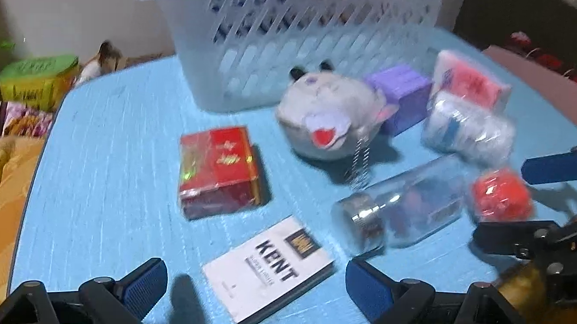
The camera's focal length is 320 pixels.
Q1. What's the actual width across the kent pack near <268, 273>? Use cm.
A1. roughly 3.9cm

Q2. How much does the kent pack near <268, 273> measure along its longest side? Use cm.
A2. Probably 5.7cm.

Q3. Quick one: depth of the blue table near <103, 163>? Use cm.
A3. Roughly 24.7cm.

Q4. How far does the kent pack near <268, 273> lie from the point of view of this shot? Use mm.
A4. The kent pack near <268, 273> sits about 152mm away.

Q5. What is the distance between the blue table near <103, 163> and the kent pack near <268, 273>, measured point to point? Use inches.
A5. Somewhere around 6.8in.

